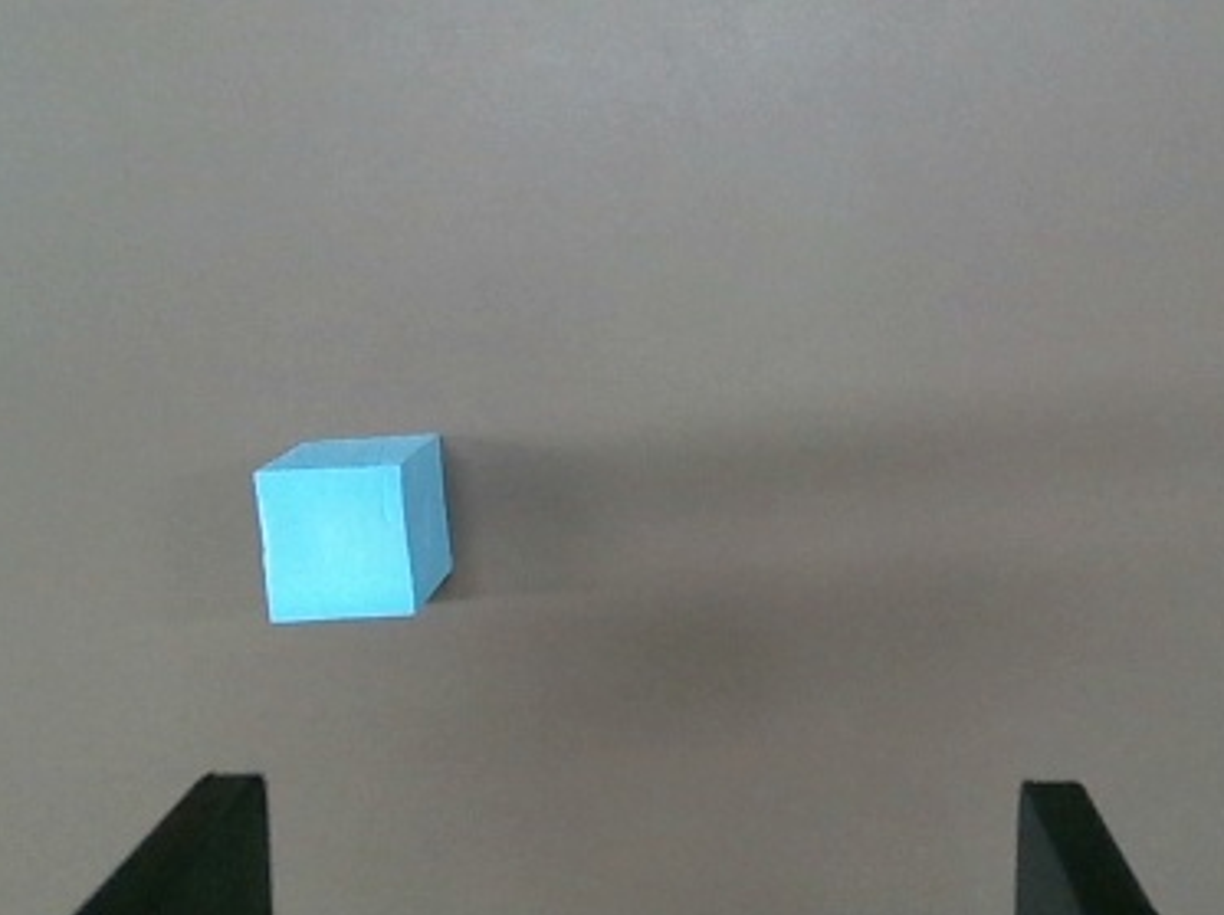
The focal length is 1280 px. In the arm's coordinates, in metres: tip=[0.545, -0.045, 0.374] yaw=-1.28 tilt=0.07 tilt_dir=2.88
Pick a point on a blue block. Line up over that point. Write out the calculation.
Blue block: pixel (349, 506)
Going straight down, the gripper lands at: (738, 340)
Error right in the image ≈ -0.148 m
Error up in the image ≈ -0.052 m
Image right, in the arm's axes = (cos(yaw), sin(yaw)) = (cos(-1.28), sin(-1.28)) = (0.287, -0.958)
Image up, in the arm's axes = (-sin(yaw), cos(yaw)) = (0.958, 0.287)
Move = error right × image right + error up × image up = -0.148 × (0.287, -0.958) + (-0.052) × (0.958, 0.287) = (-0.092, 0.127) m
Goal = tip + move = (0.545, -0.045) + (-0.092, 0.127) = (0.453, 0.082) m
Distance to move = √((-0.092)² + 0.127²) = 0.157 m
Lined up before moving (within 0.02 m)? 0.157 ≥ 0.02, so no
